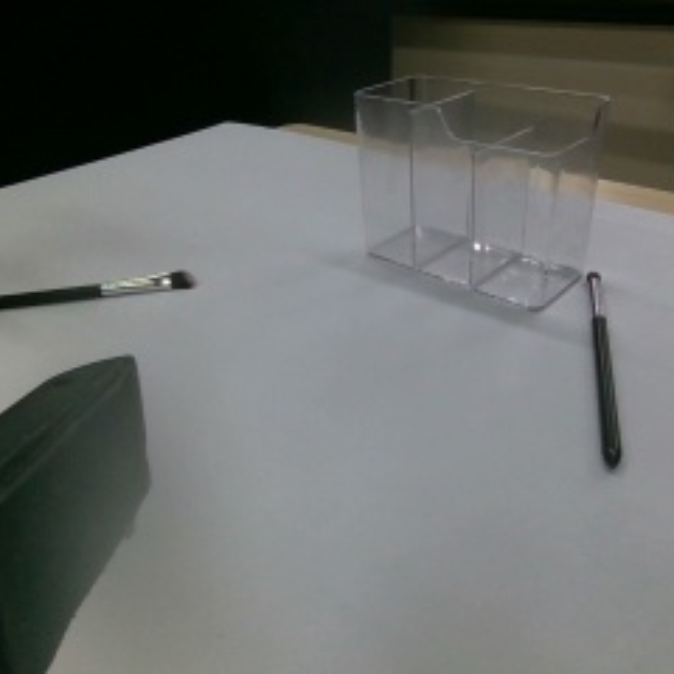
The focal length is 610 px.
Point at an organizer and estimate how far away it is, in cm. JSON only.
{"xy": [478, 147], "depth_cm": 29.9}
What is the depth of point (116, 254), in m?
0.416
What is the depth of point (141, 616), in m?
0.189
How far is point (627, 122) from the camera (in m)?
1.452
